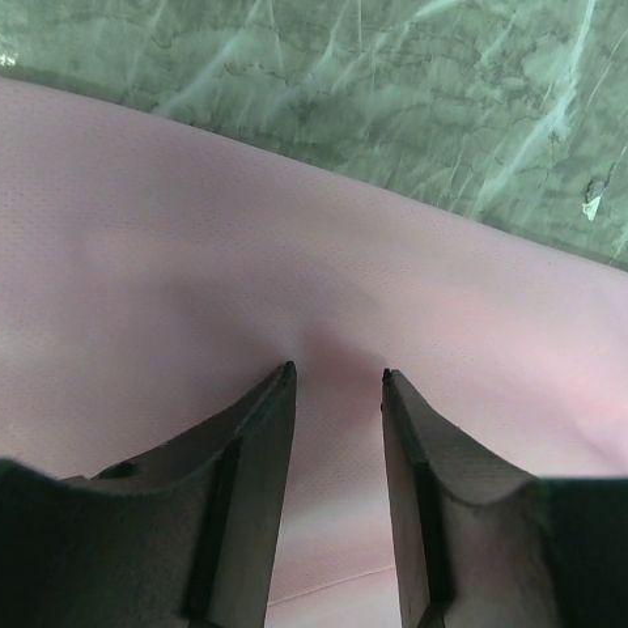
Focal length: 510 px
Input: Sideways distance, fingertips to the fabric at (136, 262), in cm?
Output: Left: 4.7 cm.
Input: Along the direction of approach, how far does the fabric at (136, 262) lie ahead of the tips, in cm?
Output: 0.6 cm.
